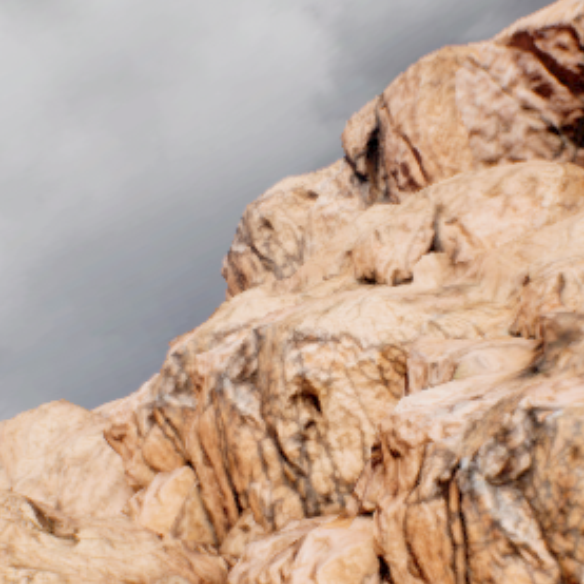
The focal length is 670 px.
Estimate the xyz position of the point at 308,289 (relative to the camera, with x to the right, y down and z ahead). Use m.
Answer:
(1.82, 0.01, 65.16)

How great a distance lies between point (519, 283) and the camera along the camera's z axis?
41538 mm

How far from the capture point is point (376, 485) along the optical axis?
99.3 ft

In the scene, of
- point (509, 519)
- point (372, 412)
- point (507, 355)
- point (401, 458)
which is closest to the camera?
point (509, 519)

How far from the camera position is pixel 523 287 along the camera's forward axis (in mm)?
38550

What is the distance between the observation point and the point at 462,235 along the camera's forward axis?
5567 centimetres

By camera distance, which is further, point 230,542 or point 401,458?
point 230,542

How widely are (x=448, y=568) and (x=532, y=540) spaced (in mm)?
3717

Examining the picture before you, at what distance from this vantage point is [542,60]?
78142 millimetres

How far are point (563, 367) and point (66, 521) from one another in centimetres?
2508

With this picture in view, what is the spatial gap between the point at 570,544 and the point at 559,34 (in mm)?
70328

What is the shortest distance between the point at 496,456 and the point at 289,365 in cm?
2252

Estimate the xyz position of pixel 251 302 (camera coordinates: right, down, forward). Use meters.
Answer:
(-3.53, 1.20, 63.20)

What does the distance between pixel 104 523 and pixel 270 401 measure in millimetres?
12671

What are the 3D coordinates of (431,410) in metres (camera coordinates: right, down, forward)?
(5.62, 4.78, 26.38)

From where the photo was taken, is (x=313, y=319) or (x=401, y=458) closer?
(x=401, y=458)

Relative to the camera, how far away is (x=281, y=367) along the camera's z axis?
43.7 meters

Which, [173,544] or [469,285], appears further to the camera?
[469,285]

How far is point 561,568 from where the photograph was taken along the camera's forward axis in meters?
18.5

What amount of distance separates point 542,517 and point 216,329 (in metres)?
43.0

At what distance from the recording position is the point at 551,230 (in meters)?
45.5

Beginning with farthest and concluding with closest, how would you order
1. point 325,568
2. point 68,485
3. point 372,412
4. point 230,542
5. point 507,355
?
1. point 68,485
2. point 230,542
3. point 372,412
4. point 507,355
5. point 325,568

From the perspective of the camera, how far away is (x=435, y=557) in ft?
74.6
